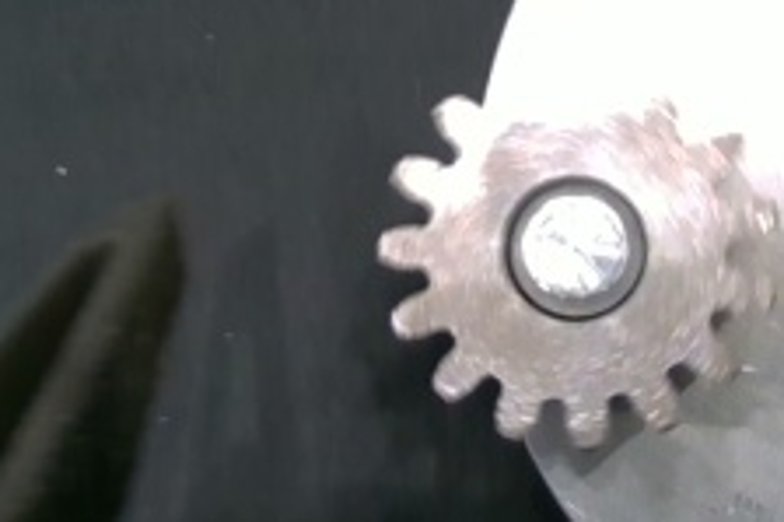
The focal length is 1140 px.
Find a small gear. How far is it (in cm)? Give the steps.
Location: (596, 218)
Edges: (421, 271), (764, 277)
Size in the image = √((764 - 421)² + (277 - 271)²) = 343 px
Real size ≈ 3.8 cm
Distance = focal length · real size / size in the image = 1140 · 3.8 / 343 = 12.6 cm
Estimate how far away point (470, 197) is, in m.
0.13
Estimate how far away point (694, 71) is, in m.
0.14
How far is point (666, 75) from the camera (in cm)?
14.2
